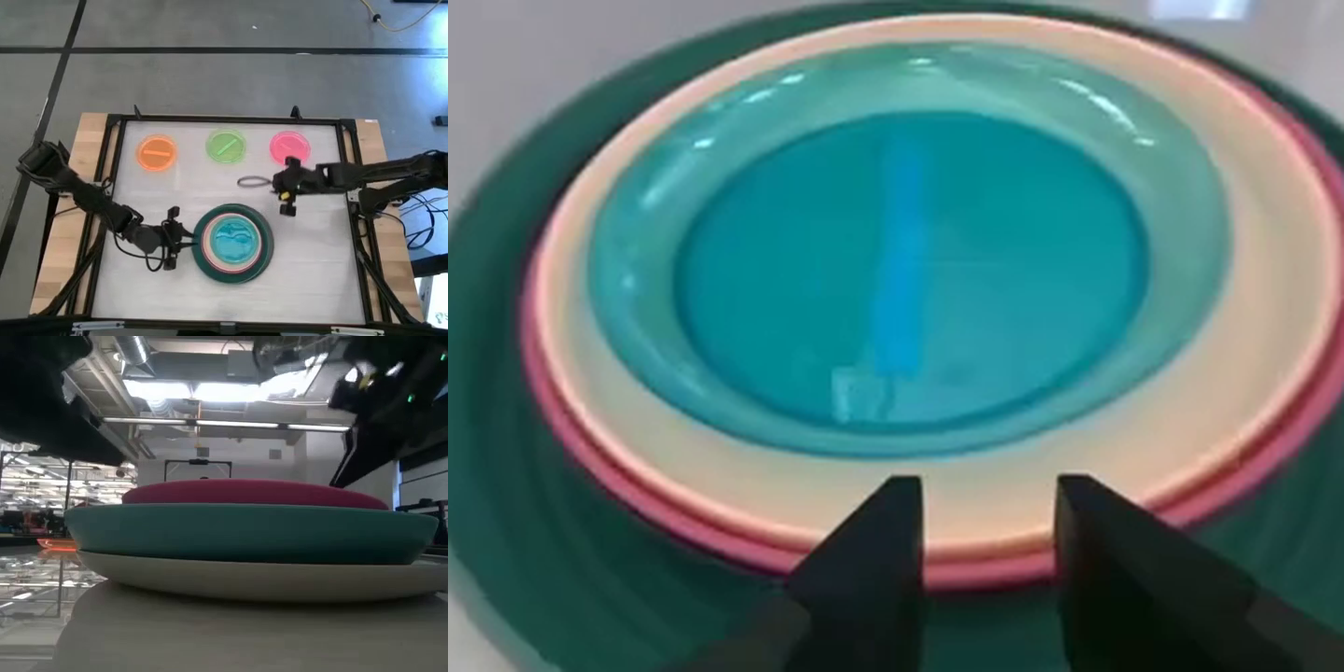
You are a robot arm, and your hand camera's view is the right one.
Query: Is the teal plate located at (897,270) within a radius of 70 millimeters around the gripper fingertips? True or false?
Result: false
